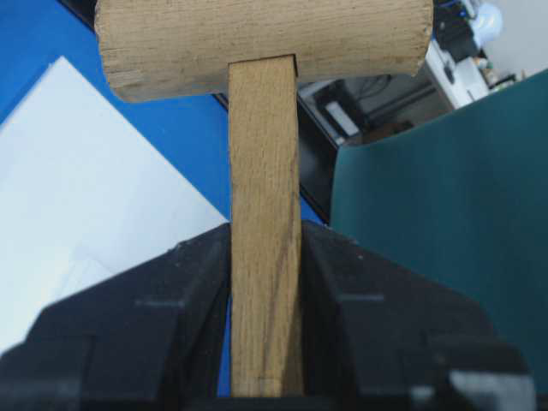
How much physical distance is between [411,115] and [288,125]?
1.961 meters

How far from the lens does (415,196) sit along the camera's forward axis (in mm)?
603

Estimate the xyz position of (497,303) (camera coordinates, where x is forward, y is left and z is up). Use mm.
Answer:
(459, -188, -74)

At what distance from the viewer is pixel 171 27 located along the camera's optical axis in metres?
0.152

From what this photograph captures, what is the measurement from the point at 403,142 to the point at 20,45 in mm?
440

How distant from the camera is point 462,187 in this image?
0.567 meters

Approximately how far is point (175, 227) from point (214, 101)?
195 mm

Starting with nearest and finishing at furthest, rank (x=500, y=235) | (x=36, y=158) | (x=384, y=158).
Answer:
(x=36, y=158) → (x=500, y=235) → (x=384, y=158)

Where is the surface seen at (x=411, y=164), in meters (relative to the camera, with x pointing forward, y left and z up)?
(0.640, -0.162, 0.056)

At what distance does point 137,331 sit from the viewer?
76mm

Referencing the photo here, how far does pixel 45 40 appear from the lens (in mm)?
428

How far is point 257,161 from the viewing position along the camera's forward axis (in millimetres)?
143

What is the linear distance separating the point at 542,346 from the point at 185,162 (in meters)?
0.332

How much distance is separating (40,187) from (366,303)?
0.330 meters

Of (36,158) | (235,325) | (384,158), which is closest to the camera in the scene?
(235,325)

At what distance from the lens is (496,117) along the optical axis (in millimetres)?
603

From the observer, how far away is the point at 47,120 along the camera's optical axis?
39.5 centimetres

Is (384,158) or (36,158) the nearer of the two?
(36,158)

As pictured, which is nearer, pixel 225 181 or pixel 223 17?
pixel 223 17

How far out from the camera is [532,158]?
0.533 m

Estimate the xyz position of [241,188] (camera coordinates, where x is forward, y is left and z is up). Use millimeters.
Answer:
(141, 7, 6)

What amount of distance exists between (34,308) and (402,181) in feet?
1.404
